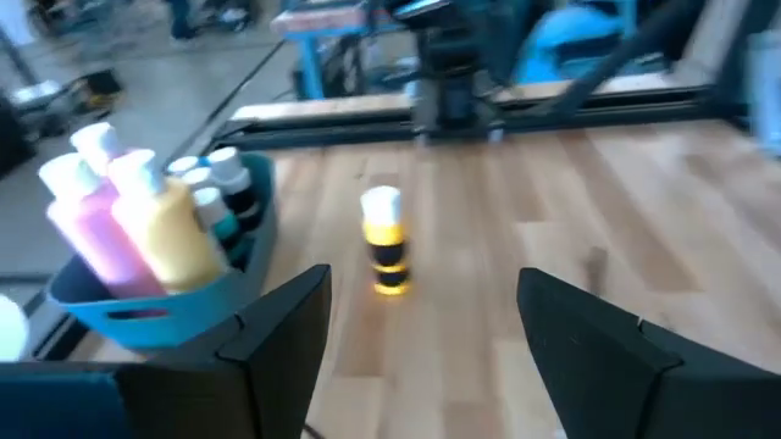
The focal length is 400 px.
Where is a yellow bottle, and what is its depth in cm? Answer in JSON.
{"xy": [153, 211], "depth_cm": 25.9}
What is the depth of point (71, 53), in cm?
408.8
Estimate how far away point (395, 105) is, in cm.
66.0
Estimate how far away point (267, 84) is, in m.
3.481
